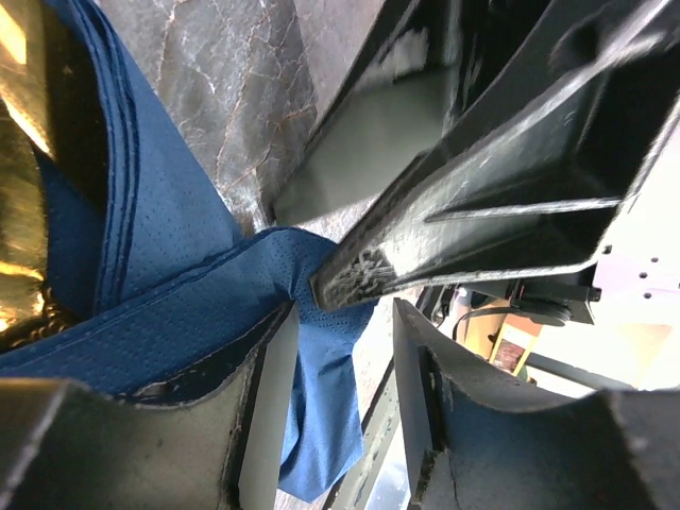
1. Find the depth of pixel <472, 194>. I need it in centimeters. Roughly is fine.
10
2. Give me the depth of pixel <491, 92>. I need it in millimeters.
88
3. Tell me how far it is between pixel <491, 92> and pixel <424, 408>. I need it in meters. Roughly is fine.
0.07
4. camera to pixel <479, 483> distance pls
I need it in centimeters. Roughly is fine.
6
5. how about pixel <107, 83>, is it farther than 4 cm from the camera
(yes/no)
Yes
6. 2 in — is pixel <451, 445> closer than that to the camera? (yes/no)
No
